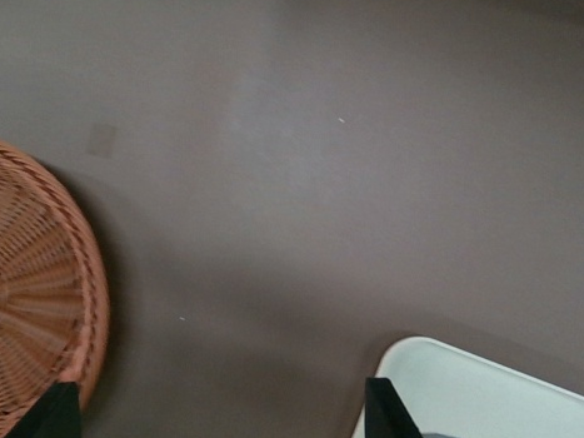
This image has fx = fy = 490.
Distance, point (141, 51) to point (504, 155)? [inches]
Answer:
about 13.0 inches
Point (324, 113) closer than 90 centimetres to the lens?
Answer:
yep
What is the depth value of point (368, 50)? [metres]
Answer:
about 0.422 metres
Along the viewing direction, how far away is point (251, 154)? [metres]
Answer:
about 0.425 metres
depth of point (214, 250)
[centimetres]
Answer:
about 42.7 centimetres
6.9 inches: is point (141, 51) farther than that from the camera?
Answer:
yep
